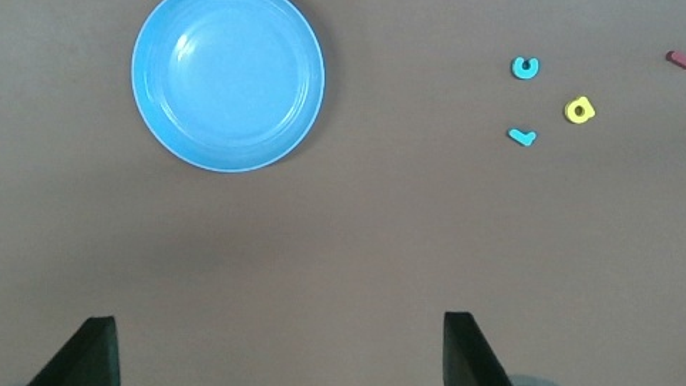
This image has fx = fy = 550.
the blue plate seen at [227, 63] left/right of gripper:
Left.
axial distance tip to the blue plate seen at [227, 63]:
42.1 cm.
